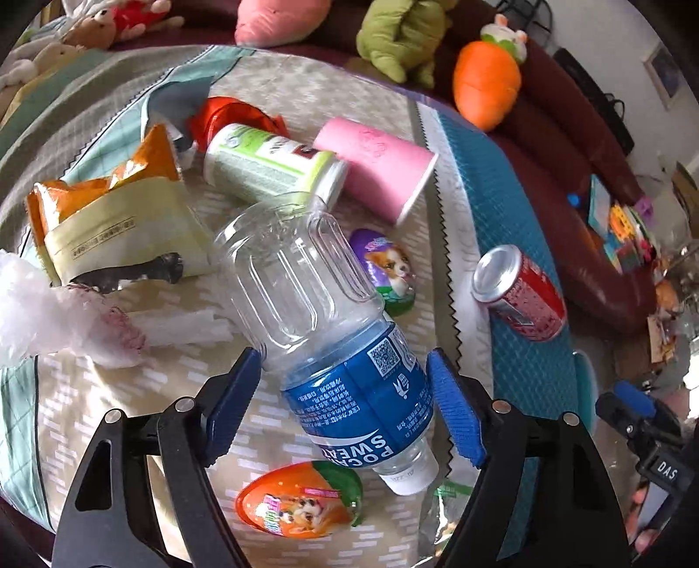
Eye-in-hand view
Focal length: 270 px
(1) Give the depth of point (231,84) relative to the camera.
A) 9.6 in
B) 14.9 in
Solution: A
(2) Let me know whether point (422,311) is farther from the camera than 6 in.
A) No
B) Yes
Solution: B
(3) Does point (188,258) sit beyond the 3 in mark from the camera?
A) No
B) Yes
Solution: B
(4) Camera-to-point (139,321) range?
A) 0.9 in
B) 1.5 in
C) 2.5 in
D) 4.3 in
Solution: D
